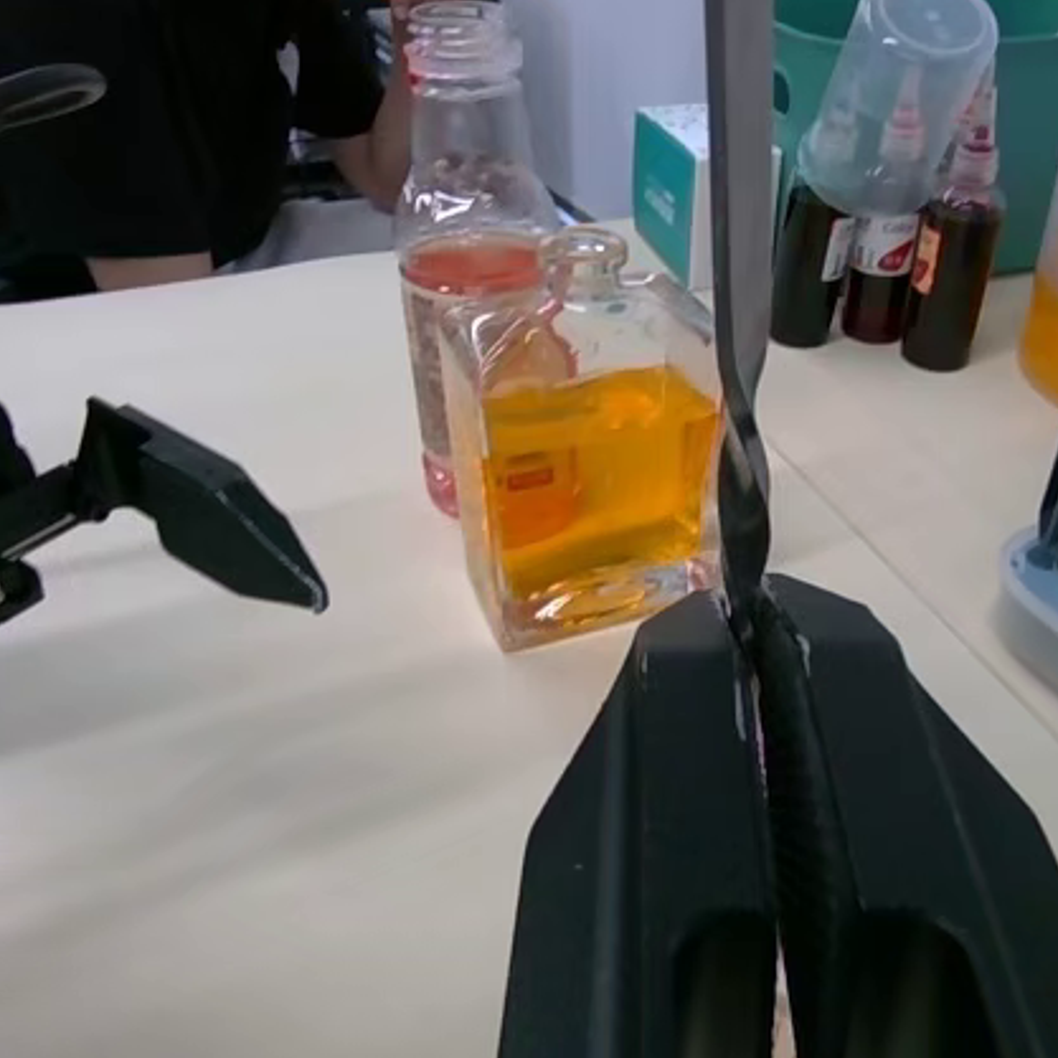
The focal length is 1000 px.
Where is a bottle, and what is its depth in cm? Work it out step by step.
Position in the image: (584, 399)
Opposite edges: (564, 233), (609, 624)
Size in the image = √((609 - 564)² + (624 - 233)²) = 394 px
Physical size ≈ 14.0 cm
Depth = focal length · physical size / size in the image = 1000 · 14.0 / 394 = 35.5 cm
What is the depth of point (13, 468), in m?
0.21
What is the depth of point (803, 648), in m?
0.08
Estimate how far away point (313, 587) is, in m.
0.20
